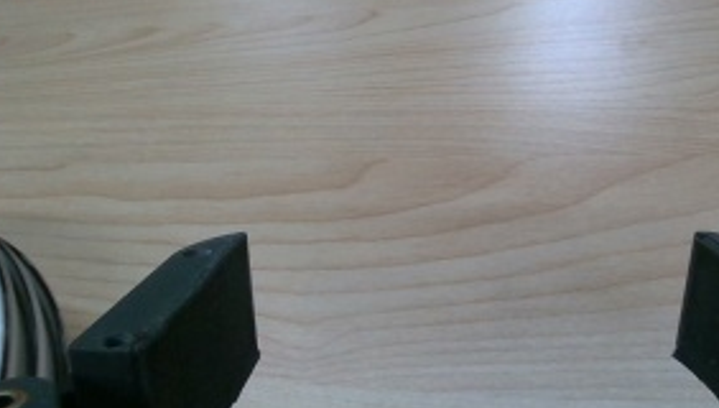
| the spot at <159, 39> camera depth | 29.6 cm |
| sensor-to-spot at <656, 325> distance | 14.4 cm |
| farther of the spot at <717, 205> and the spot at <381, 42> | the spot at <381, 42> |
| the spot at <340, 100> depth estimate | 23.4 cm |
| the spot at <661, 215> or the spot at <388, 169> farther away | the spot at <388, 169> |
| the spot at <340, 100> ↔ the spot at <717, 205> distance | 14.6 cm |
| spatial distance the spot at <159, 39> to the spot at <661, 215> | 25.0 cm |
